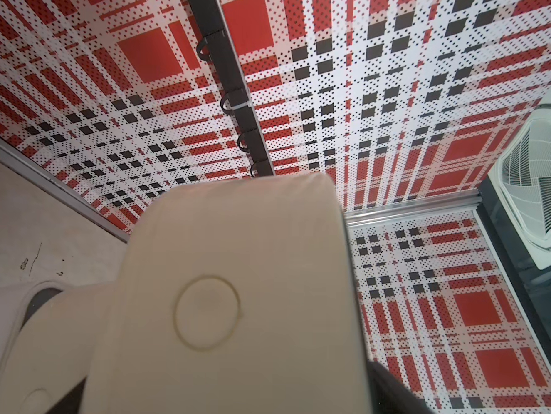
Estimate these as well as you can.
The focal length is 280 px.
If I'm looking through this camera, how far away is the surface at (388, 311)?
~72.4 cm
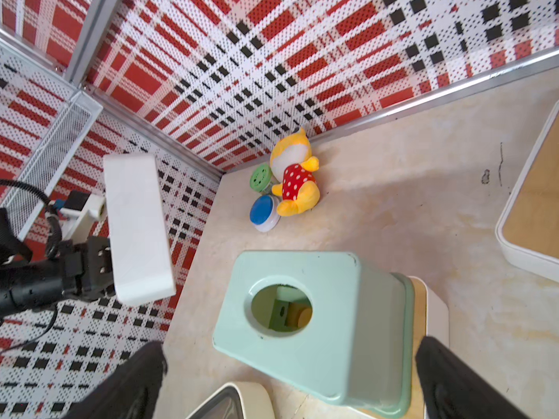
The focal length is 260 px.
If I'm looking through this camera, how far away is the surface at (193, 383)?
~58.0 cm
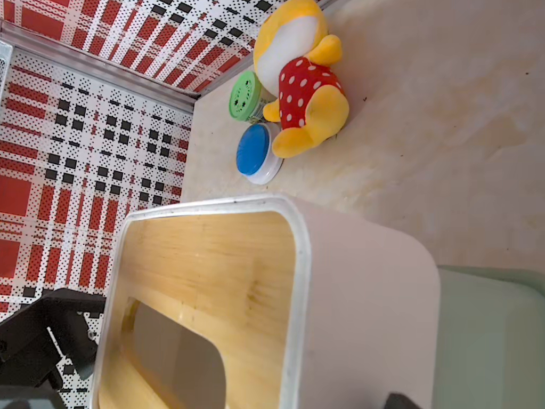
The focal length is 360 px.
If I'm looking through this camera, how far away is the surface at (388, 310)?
~10.5 cm
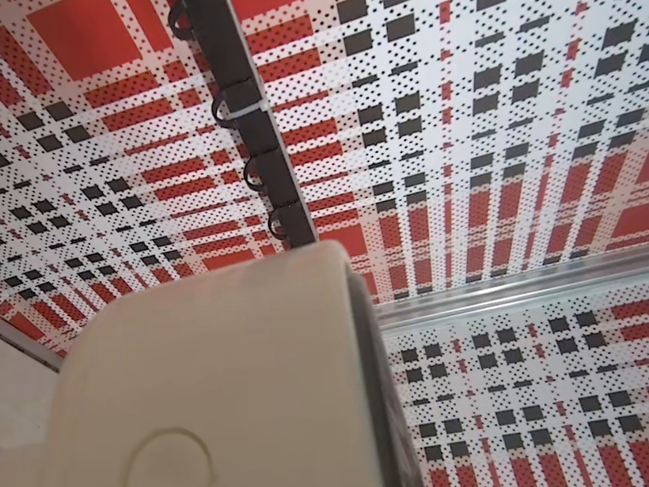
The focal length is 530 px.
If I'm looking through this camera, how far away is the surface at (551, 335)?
~83.3 cm
